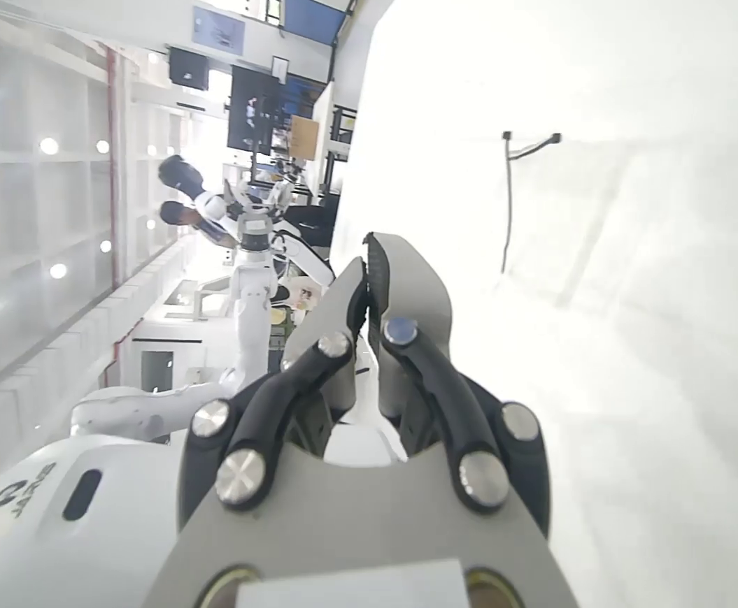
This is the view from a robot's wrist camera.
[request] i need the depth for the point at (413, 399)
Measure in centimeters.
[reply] 8.7 cm
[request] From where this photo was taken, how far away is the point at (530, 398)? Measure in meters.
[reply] 0.209 m
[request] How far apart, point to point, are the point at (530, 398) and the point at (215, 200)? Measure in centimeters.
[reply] 174.5 cm
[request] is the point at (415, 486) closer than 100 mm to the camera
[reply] yes
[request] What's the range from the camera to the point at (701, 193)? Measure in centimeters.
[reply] 12.5 cm
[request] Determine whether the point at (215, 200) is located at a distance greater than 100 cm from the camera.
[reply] yes
